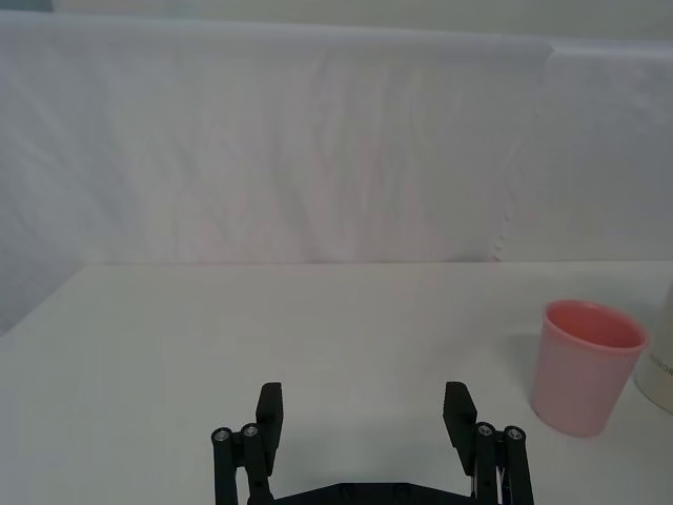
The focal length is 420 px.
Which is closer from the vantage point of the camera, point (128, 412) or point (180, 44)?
point (128, 412)

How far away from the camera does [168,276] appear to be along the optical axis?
55.9 centimetres

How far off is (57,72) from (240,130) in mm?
211

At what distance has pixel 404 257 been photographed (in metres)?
0.62

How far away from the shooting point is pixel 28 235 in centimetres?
55.7

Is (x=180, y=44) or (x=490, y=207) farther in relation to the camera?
(x=490, y=207)

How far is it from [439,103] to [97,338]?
0.48m

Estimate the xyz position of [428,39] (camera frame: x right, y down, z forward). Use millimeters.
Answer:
(105, -253, 492)

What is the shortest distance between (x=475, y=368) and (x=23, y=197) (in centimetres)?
58.6

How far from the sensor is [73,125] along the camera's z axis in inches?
19.69

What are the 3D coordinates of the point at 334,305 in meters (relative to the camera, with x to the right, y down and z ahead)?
(-0.006, 0.064, 0.506)

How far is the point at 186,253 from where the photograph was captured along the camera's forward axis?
58.9 cm

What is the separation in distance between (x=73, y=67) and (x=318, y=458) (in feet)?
1.61

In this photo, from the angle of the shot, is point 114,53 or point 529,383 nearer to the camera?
point 529,383

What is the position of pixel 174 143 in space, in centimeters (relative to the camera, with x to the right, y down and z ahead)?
(-20.8, -13.7, 52.1)

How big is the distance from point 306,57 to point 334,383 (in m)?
0.37

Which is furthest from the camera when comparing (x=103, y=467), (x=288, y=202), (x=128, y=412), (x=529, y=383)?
(x=288, y=202)

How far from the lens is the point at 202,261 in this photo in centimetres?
59.8

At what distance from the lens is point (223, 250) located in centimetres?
59.3

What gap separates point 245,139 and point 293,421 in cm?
34.9

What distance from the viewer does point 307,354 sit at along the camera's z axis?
0.42 m

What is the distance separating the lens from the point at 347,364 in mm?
402

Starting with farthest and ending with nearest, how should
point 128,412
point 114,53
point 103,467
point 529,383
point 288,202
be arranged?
point 288,202 > point 114,53 > point 529,383 > point 128,412 > point 103,467
